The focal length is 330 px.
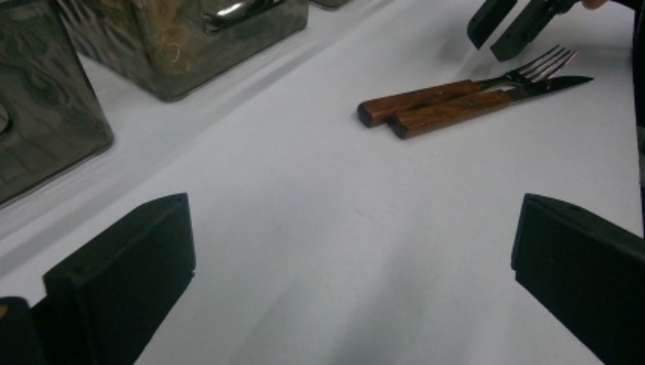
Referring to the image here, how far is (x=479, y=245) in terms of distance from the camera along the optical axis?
15.8 centimetres

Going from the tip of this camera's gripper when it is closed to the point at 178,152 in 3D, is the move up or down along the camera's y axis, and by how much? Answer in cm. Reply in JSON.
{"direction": "up", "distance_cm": 2.2}

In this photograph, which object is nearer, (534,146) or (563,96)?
(534,146)

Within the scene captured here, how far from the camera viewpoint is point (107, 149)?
0.566ft

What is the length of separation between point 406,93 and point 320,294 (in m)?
0.148

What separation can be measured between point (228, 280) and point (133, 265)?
0.075m

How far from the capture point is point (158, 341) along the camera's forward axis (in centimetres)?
11.7

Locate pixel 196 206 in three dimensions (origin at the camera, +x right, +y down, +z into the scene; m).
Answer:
(-0.059, 0.012, 0.157)

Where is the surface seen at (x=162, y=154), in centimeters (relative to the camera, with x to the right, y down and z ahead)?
(-8.5, -1.5, 17.5)

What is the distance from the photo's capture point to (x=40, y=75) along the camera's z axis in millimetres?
130

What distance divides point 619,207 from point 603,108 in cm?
11.1

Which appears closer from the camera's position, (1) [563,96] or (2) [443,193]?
(2) [443,193]

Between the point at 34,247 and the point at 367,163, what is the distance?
15.8 centimetres

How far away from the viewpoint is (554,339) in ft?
0.434

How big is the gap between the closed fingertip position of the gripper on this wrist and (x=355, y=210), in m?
0.053

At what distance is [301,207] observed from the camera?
16.2 cm

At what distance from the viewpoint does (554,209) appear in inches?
2.91

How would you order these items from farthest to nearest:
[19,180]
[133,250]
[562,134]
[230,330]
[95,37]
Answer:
[562,134], [95,37], [19,180], [230,330], [133,250]

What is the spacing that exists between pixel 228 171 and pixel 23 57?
9.1cm

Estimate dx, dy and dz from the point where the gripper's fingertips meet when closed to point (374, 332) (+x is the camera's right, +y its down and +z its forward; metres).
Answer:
(0.010, 0.052, 0.015)

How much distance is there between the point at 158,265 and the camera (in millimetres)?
72

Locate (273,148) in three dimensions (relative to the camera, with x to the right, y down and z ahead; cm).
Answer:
(-2.7, -1.9, 18.6)

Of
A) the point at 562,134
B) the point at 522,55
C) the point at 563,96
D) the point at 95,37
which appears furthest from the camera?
the point at 522,55

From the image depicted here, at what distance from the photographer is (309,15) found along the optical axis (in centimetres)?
30.3

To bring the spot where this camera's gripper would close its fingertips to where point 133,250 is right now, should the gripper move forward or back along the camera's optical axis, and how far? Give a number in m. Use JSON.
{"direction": "back", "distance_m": 0.049}

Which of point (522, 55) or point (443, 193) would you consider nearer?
point (443, 193)

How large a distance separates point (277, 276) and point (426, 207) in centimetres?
8.4
